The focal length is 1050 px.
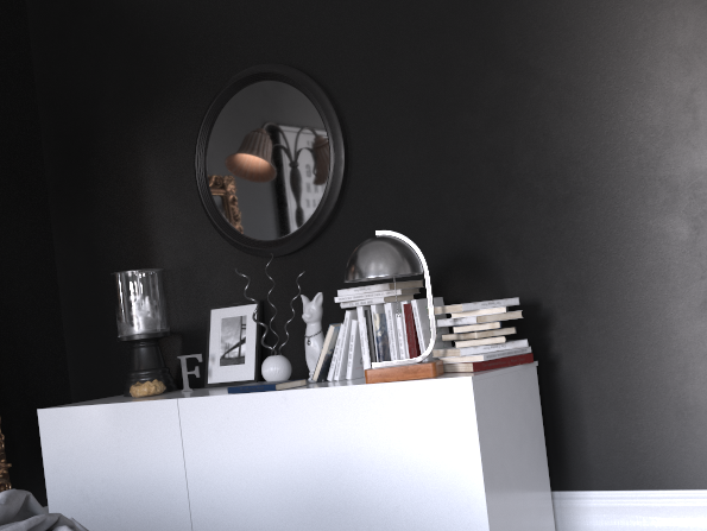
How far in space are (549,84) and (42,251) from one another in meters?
3.10

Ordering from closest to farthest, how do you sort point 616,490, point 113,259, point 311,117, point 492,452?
point 492,452 → point 616,490 → point 311,117 → point 113,259

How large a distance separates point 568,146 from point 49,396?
10.7ft

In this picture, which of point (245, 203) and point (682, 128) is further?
point (245, 203)

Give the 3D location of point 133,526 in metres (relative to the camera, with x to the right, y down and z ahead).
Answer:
(-0.99, 1.19, 4.82)

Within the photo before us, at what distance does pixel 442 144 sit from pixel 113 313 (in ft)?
7.25

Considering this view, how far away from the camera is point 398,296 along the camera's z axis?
4.44 metres

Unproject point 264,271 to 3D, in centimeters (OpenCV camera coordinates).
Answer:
(-43, 3, 520)

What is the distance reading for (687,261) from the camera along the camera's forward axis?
157 inches

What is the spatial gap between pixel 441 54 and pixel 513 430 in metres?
1.67

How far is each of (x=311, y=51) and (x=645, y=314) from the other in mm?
2011

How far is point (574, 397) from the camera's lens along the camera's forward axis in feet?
14.0

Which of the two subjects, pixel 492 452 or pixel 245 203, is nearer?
pixel 492 452

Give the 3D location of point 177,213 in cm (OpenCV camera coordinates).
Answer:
(-90, -27, 551)

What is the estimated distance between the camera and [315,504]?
4225mm

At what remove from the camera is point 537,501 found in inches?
162

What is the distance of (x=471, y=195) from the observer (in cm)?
453

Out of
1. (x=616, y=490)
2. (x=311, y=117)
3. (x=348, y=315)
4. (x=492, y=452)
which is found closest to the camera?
(x=492, y=452)

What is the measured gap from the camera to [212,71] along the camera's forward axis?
5.35 m

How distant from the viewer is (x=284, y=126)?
506 centimetres

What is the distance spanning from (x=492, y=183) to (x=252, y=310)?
4.68 feet

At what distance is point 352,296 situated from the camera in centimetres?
446
